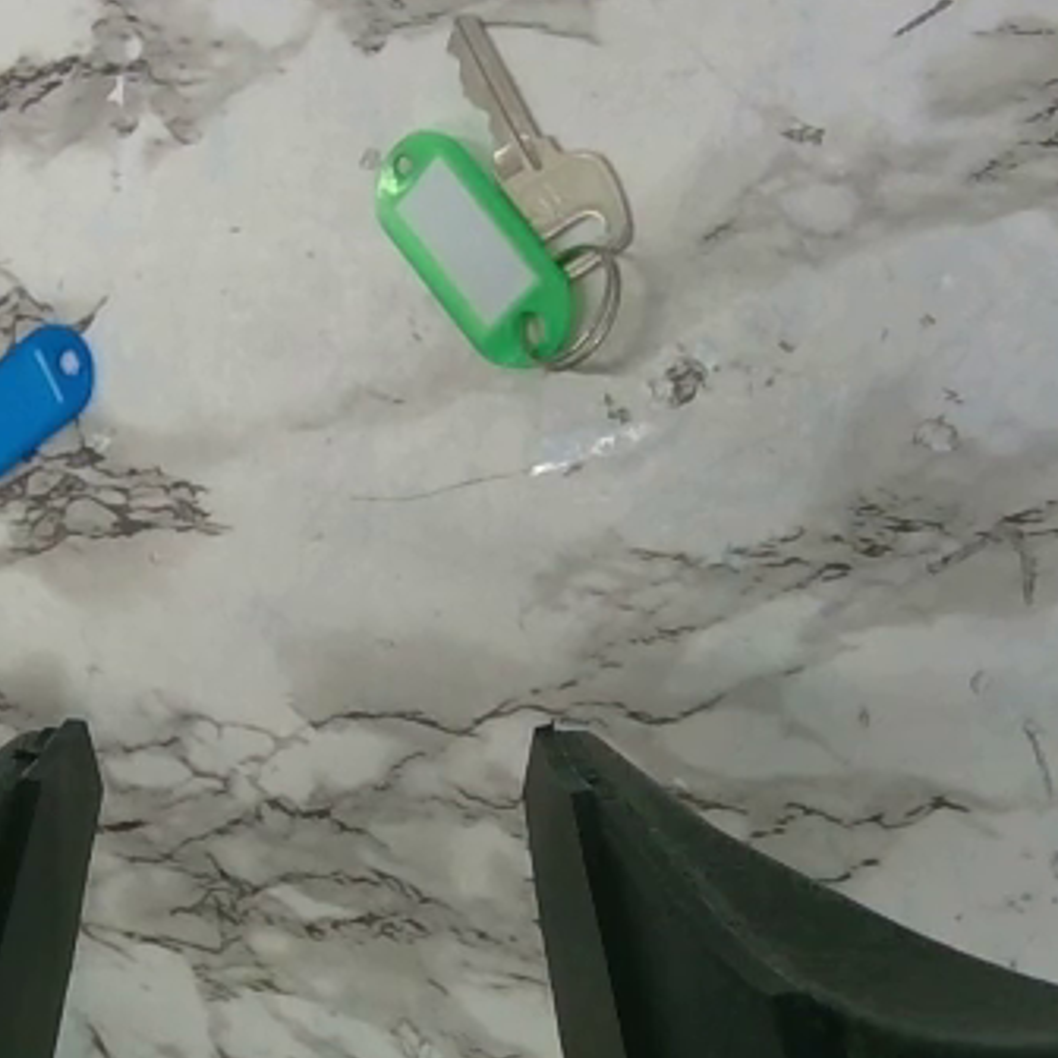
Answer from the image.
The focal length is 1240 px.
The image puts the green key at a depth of 9 inches.
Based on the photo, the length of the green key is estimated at 2 inches.
